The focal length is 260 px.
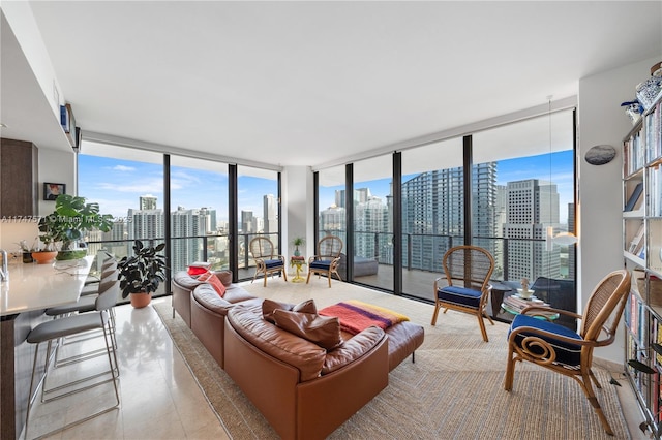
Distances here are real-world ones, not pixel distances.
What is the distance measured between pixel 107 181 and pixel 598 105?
21.4ft

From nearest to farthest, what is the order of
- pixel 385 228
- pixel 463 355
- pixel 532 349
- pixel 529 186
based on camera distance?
1. pixel 532 349
2. pixel 463 355
3. pixel 529 186
4. pixel 385 228

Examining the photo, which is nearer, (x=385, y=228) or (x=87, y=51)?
(x=87, y=51)

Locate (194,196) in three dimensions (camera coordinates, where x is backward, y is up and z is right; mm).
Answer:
(-5191, 471, -2750)

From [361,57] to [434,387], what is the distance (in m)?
2.83

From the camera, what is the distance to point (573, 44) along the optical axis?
2008mm

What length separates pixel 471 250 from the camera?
3.61 meters

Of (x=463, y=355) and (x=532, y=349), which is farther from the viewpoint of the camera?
(x=463, y=355)

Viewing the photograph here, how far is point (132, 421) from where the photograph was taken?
1779 millimetres

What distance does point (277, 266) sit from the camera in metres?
5.57

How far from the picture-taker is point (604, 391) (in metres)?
2.08

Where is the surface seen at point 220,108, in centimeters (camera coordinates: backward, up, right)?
(-313, 136, -134)

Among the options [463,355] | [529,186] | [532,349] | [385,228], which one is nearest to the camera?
[532,349]

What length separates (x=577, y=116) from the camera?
281 cm

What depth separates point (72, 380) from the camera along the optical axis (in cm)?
222

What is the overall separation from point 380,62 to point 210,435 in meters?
3.06

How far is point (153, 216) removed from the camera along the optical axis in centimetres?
467

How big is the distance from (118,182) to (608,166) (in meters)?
6.51

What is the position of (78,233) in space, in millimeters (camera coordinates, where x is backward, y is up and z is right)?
(-3027, -165, -2982)

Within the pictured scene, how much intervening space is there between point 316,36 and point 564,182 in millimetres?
3353

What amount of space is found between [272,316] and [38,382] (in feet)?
6.70

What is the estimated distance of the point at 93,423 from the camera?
176cm

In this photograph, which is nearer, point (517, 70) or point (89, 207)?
point (517, 70)
